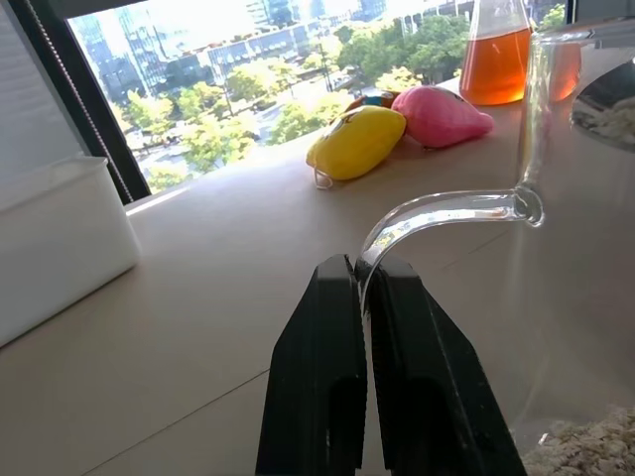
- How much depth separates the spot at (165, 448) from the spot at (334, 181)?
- 208 mm
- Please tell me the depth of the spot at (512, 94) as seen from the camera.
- 448 mm
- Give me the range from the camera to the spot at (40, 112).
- 530 mm
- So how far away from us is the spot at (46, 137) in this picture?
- 538 mm
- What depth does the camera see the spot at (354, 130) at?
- 356 mm
